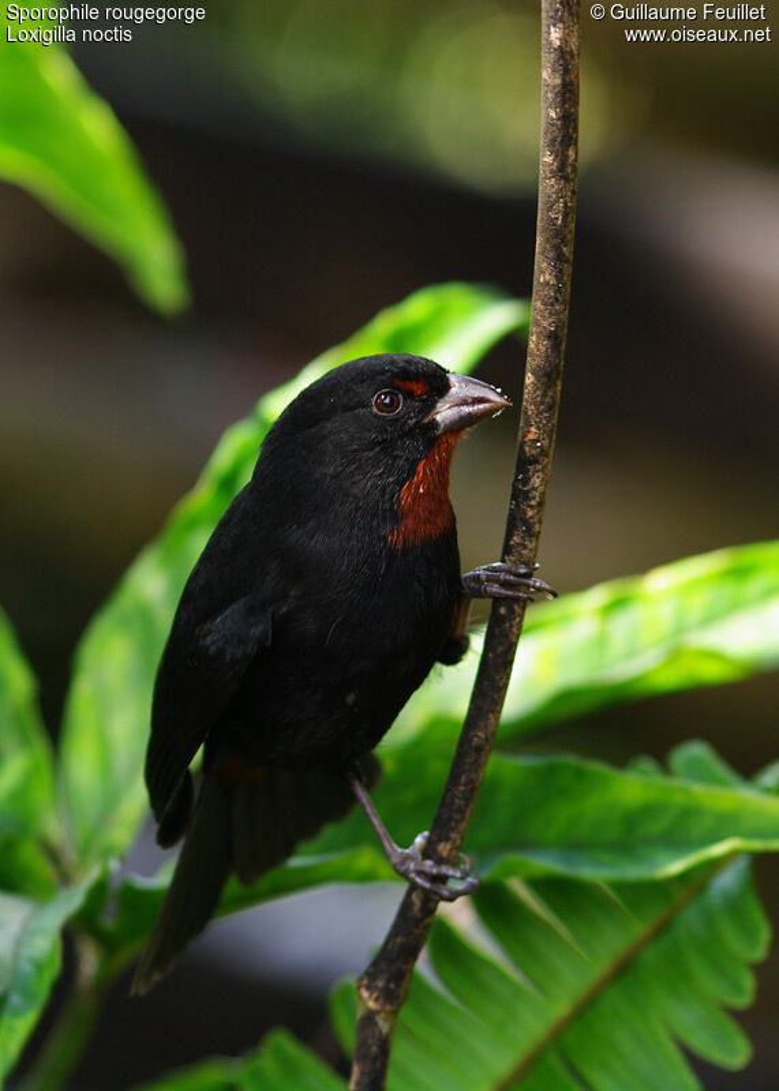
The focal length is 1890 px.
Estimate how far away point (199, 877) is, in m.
0.377
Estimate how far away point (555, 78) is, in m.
0.288
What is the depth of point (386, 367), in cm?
34.1
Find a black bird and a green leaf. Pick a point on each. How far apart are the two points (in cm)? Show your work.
Black bird: at (314, 633), depth: about 33.7 cm
Green leaf: at (176, 550), depth: about 42.9 cm
Offset in the image plane: about 3.8 cm
Depth offset = 42.9 - 33.7 = 9.2 cm
Straight-line distance = sqrt(offset in the image plane^2 + depth offset^2) = sqrt(3.8^2 + 9.2^2) = 10.0 cm
